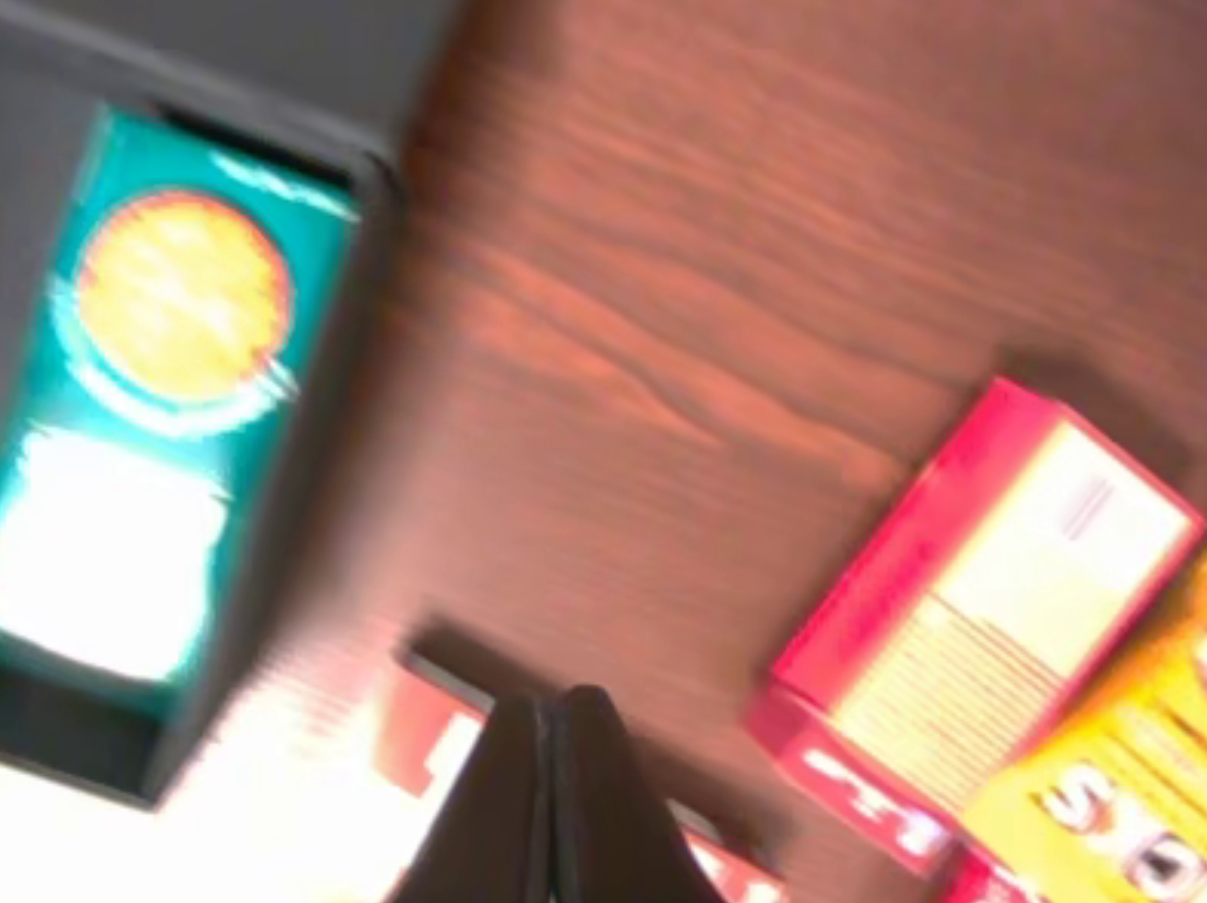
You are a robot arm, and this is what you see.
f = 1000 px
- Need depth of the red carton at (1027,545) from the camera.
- 30 centimeters
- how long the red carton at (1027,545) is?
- 14 centimeters
